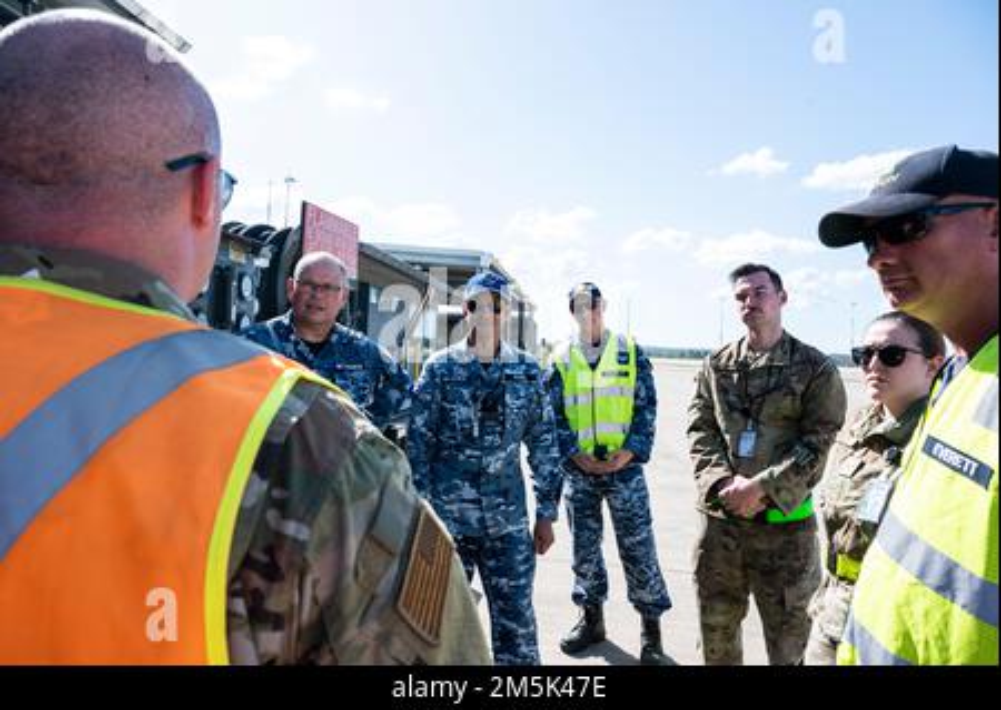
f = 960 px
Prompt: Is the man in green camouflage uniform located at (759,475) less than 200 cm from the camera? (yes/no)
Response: no

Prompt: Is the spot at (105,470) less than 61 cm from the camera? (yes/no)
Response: no

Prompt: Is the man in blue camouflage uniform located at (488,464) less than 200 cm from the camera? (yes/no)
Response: no

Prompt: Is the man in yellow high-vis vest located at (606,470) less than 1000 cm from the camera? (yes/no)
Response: yes

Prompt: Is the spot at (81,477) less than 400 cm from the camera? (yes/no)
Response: yes

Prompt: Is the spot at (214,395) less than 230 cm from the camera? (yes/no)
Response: yes

